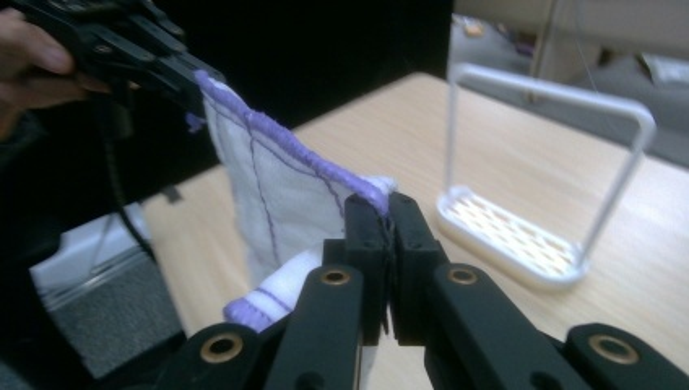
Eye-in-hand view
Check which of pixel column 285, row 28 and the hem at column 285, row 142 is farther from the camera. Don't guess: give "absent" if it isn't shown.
pixel column 285, row 28
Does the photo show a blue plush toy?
nope
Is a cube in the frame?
nope
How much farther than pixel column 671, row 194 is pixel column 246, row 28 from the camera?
697 millimetres
